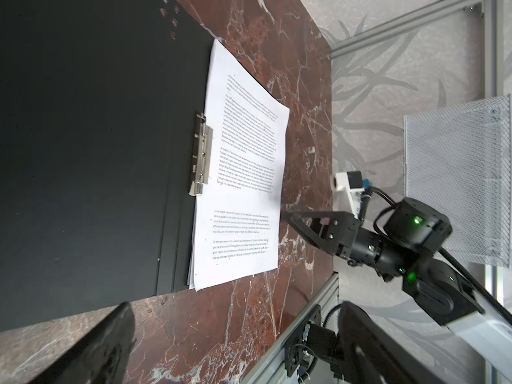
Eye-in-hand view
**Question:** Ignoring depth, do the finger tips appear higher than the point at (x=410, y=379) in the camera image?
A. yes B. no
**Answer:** A

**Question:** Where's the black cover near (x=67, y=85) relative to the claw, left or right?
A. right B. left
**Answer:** B

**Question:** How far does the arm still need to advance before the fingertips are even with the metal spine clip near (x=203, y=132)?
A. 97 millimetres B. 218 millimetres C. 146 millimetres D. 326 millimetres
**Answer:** B

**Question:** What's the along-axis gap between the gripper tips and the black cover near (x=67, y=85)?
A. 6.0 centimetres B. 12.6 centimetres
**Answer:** B

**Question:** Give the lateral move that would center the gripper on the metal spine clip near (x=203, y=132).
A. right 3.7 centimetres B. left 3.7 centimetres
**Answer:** B

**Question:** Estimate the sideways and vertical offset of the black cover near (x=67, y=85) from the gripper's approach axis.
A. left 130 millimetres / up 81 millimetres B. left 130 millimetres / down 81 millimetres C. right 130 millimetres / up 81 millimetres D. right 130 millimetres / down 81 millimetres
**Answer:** A

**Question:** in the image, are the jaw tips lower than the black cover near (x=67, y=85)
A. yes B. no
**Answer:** A

